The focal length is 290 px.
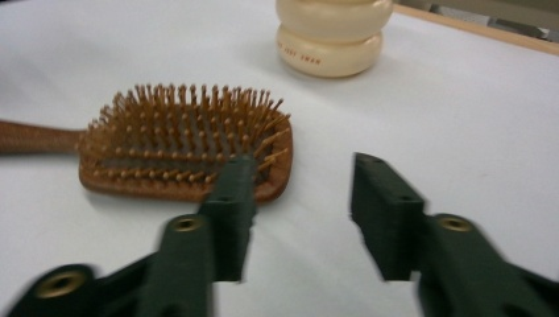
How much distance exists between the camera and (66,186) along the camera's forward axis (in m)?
0.18

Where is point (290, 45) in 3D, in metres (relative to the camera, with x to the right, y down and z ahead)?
(0.011, -0.100, 0.253)

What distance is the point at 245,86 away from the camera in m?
0.26

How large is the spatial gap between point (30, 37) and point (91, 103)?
177mm

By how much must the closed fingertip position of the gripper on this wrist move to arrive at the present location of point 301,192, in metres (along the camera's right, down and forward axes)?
(0.005, 0.014, 0.064)

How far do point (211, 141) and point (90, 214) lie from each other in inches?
3.18

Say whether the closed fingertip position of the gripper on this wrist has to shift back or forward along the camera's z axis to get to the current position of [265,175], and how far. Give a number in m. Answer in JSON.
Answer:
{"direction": "forward", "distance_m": 0.054}

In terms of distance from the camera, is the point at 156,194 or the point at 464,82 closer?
the point at 156,194

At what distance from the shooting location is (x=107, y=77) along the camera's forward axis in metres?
0.27

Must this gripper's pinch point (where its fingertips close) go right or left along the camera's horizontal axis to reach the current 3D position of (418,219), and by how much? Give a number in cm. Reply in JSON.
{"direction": "right", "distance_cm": 2.6}

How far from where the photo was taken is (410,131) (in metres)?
0.21

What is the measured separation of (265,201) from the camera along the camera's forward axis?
0.16 m

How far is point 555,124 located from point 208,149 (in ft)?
0.85

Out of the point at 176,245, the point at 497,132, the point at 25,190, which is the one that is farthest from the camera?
the point at 497,132

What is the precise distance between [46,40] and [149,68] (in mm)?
149

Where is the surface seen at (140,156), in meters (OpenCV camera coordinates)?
(-0.081, -0.001, 0.167)

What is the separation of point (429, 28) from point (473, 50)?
0.214 ft

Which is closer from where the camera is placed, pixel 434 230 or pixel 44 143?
pixel 434 230

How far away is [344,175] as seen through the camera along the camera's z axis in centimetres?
18.5

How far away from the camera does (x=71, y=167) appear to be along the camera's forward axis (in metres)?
0.19

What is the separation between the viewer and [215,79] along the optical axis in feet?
0.86

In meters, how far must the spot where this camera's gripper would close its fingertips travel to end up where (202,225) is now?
0.05

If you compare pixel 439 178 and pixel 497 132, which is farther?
pixel 497 132

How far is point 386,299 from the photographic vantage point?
133 millimetres

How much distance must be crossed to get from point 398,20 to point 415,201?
14.39 inches

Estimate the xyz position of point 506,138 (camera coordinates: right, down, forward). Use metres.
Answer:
(0.168, -0.015, 0.209)

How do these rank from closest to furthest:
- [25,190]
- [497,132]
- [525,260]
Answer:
[525,260]
[25,190]
[497,132]
